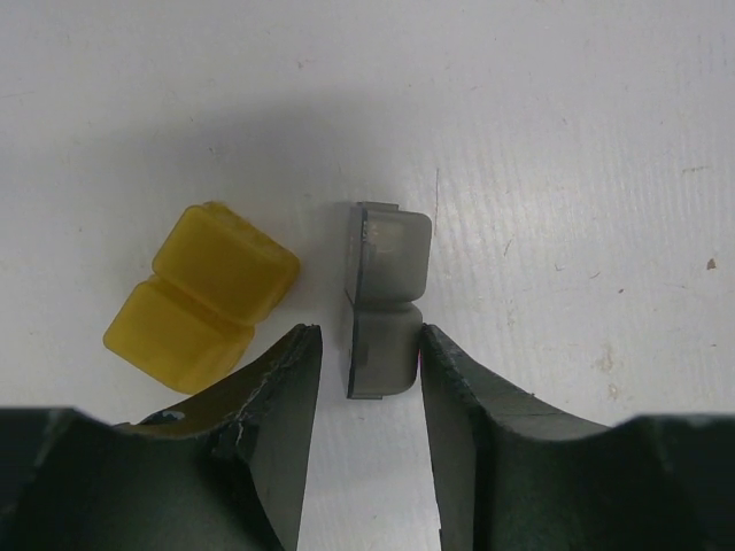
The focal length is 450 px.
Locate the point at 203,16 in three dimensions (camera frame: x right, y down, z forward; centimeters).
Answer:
(-5.5, -8.9, 15.0)

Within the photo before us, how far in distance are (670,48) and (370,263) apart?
13.4 centimetres

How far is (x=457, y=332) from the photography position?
0.17m

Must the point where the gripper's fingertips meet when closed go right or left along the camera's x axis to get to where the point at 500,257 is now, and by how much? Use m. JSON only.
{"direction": "right", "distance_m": 0.048}

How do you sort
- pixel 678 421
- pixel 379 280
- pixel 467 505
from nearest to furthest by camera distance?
pixel 678 421
pixel 467 505
pixel 379 280

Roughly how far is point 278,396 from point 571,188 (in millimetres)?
130

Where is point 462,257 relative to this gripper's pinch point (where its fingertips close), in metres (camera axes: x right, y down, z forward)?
(0.034, -0.026, 0.015)

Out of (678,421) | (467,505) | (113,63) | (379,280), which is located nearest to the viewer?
(678,421)

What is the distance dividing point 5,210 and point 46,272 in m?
0.03

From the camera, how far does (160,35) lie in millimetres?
151

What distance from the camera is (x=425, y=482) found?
0.18 m

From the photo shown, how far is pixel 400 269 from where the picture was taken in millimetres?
127

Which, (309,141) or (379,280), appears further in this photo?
(309,141)

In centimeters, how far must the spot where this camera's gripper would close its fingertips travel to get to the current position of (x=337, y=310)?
2.1

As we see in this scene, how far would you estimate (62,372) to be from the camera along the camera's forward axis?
167 millimetres

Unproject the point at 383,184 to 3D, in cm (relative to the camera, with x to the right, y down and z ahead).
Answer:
(0.5, -3.4, 16.0)

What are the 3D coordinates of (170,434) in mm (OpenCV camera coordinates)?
(-27, 21, 61)

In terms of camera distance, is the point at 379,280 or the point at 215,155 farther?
the point at 215,155

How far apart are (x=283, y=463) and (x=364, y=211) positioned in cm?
6.7

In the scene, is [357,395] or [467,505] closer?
[467,505]

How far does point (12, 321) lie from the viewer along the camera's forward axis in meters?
0.16

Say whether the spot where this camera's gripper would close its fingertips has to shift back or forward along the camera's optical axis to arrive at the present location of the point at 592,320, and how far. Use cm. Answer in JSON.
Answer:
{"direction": "forward", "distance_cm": 2.0}

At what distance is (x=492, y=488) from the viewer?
5.8 centimetres

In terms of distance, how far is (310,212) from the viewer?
16.1cm

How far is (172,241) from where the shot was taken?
0.14 metres

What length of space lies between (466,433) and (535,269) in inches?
4.28

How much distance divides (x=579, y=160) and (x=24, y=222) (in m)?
0.20
